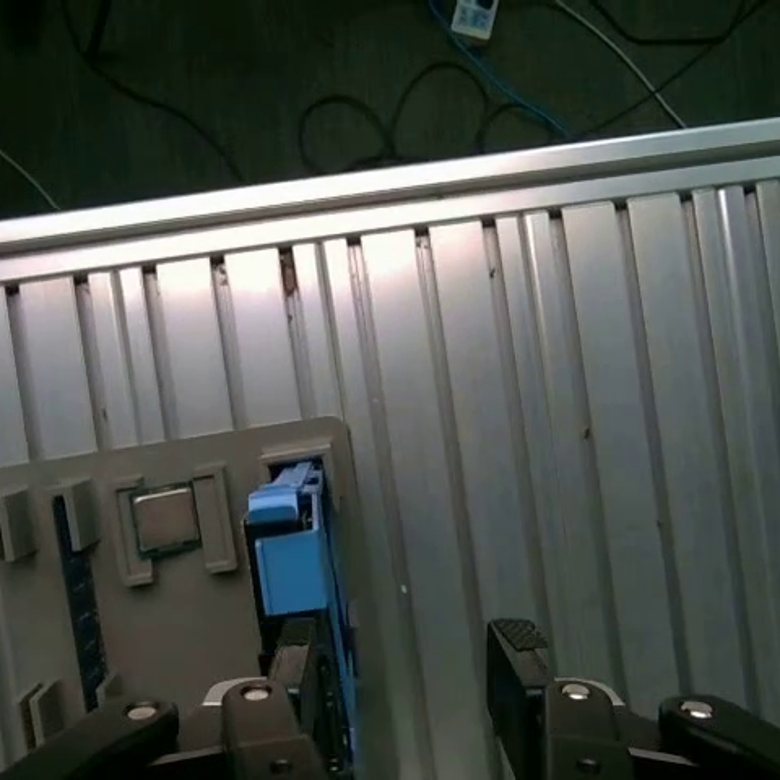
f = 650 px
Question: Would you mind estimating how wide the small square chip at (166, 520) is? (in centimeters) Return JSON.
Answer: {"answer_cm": 3.3}

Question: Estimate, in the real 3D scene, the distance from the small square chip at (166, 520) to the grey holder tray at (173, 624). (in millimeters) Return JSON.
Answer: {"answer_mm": 62}

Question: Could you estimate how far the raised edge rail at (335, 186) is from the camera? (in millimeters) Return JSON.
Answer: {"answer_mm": 374}

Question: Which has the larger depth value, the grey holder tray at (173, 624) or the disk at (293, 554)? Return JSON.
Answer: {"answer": "grey holder tray"}

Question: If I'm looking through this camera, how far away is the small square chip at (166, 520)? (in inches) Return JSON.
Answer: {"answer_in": 14.0}

